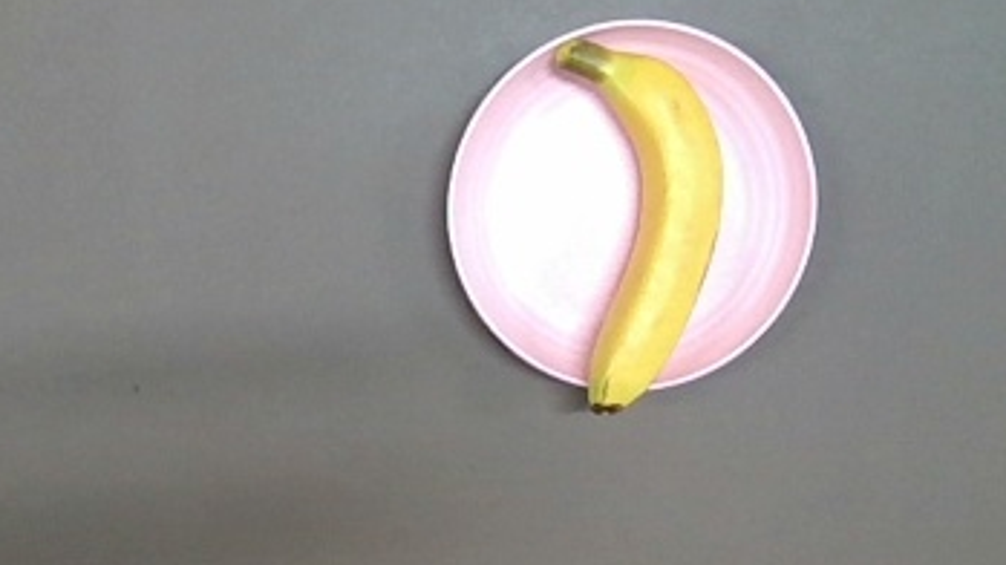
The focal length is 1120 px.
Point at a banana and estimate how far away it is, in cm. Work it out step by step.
Location: (652, 99)
Opposite edges: (632, 53), (664, 363)
Size in the image = √((664 - 632)² + (363 - 53)²) = 312 px
Physical size ≈ 16.0 cm
Distance = focal length · physical size / size in the image = 1120 · 16.0 / 312 = 57.4 cm
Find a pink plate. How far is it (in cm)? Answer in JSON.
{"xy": [543, 177], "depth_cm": 60.9}
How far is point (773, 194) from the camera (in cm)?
60.4
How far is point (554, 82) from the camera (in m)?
0.600
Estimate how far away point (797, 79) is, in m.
0.606
